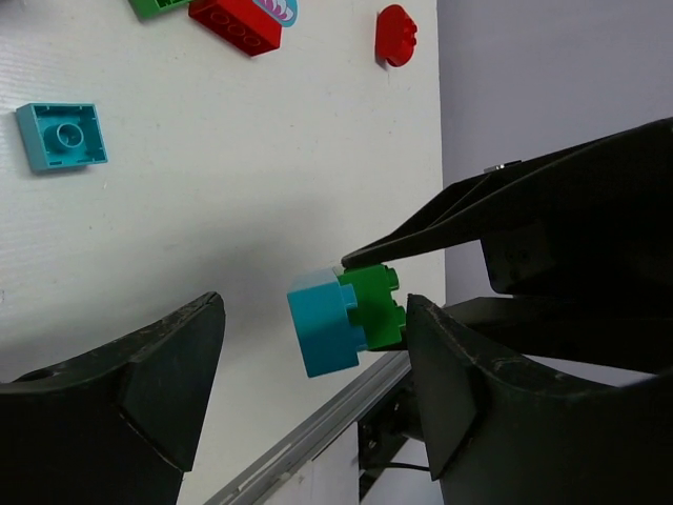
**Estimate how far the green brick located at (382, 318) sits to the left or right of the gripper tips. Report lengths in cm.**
right by 2.7 cm

